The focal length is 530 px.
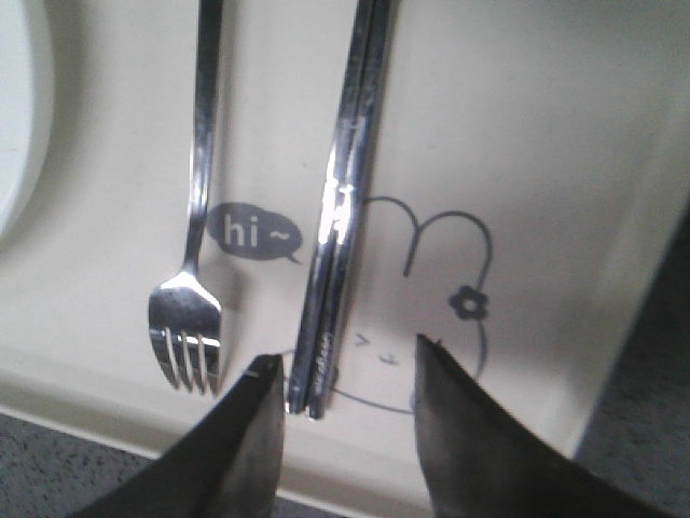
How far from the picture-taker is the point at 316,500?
18.3cm

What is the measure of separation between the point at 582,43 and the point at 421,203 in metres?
0.059

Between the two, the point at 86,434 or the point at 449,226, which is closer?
the point at 449,226

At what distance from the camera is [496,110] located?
148 mm

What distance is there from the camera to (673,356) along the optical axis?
159 millimetres

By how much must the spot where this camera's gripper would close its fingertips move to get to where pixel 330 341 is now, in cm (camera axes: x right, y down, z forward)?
(-0.7, -0.1, 5.7)

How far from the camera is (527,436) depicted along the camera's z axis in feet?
0.257

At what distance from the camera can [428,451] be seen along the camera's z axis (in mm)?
102

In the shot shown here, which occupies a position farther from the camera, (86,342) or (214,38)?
(86,342)

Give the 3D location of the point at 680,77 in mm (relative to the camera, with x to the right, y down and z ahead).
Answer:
(87, -43, 137)

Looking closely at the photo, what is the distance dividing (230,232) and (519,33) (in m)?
0.102

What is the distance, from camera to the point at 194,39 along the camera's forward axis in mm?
157

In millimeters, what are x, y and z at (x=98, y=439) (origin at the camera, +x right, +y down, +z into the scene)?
(-85, 68, 188)

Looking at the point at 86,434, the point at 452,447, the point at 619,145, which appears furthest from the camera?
the point at 86,434

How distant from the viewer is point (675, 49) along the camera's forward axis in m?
0.136

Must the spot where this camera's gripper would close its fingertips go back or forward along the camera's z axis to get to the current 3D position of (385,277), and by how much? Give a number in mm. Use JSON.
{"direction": "forward", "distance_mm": 50}

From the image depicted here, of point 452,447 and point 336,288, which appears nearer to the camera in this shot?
point 452,447

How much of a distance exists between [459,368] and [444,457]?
0.059ft

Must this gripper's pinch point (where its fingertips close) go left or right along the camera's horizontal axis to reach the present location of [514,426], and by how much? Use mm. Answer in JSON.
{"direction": "right", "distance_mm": 23}

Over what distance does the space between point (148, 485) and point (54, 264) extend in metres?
0.141

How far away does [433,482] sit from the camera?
99mm

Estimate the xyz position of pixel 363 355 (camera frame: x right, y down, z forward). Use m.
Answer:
(0.007, 0.036, 0.175)

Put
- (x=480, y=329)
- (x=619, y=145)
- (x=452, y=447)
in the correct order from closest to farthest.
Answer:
(x=452, y=447) → (x=619, y=145) → (x=480, y=329)

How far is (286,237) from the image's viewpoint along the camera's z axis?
16.9 cm

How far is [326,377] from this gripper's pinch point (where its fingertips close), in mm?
63

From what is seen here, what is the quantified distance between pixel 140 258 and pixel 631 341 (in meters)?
0.157

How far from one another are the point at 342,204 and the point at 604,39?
82 mm
